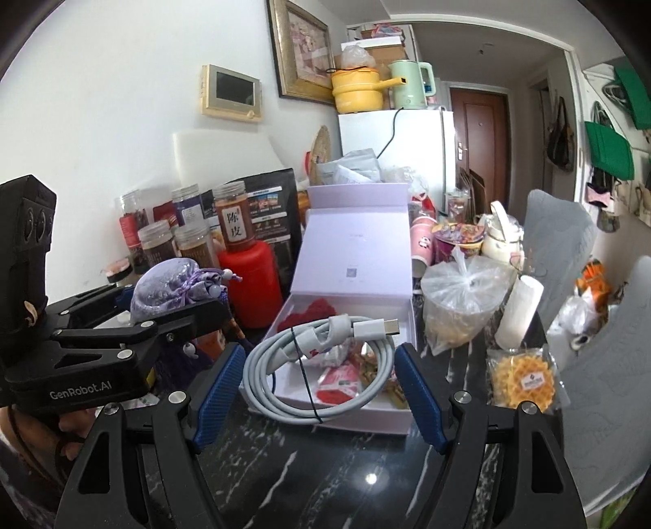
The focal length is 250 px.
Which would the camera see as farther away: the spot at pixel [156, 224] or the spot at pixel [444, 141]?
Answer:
The spot at pixel [444, 141]
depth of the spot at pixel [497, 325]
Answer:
38.8 cm
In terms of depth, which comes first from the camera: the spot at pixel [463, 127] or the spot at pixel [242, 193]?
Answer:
The spot at pixel [242, 193]
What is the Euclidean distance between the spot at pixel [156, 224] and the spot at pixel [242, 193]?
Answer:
15.9 cm
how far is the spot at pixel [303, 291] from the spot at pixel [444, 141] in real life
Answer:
88.5 cm
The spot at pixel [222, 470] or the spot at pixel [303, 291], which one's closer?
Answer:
The spot at pixel [222, 470]
